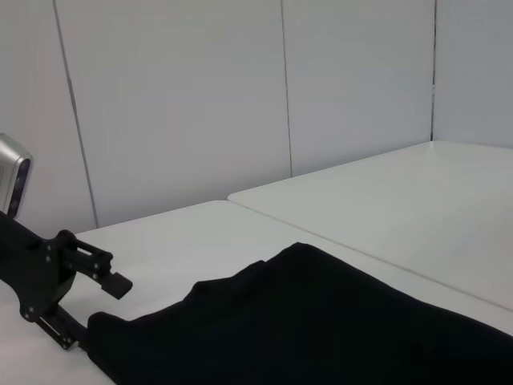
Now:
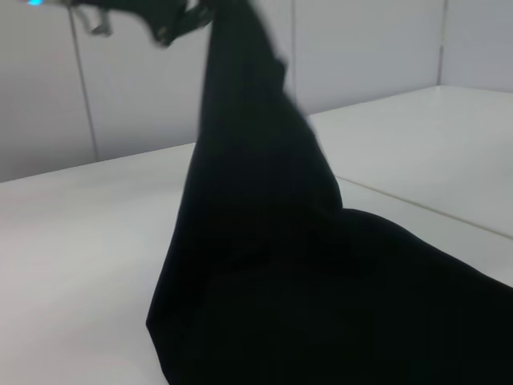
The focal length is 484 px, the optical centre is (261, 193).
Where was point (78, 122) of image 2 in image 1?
[79, 189]
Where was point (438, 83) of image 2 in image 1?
[431, 138]
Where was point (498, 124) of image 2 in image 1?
[493, 182]
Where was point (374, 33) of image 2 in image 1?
[367, 93]
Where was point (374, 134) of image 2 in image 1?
[370, 194]
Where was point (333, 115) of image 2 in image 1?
[329, 174]
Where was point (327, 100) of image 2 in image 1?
[323, 158]
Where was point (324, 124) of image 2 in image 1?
[320, 184]
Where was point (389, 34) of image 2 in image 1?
[382, 94]
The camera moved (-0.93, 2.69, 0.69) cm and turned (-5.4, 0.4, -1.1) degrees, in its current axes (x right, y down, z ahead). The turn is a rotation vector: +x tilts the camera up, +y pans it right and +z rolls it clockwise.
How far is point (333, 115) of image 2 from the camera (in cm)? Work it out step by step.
Same point in image 1: (329, 174)
Lens distortion: small
Corrected for the turn = (329, 174) rotated by (5.4, -0.4, 1.1) degrees = (327, 129)
Shift in y = 129 - 115 = 14 px
Pixels from centre = 129 - 193 = -64 px
Depth = (focal length * move down - pixels from centre * move ahead) / shift = (484 * 2.69 - (-64) * 0.69) / 14 = (1301.96 - (-44.16)) / 14 = 1346.12 / 14 = 96.2 cm
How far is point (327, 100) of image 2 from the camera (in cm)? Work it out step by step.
Same point in image 1: (323, 158)
Lens distortion: small
Corrected for the turn = (323, 158) rotated by (5.4, -0.4, 1.1) degrees = (321, 113)
Shift in y = 113 - 100 = 13 px
Pixels from centre = 113 - 193 = -80 px
Depth = (focal length * move down - pixels from centre * move ahead) / shift = (484 * 2.69 - (-80) * 0.69) / 13 = (1301.96 - (-55.2)) / 13 = 1357.16 / 13 = 104.4 cm
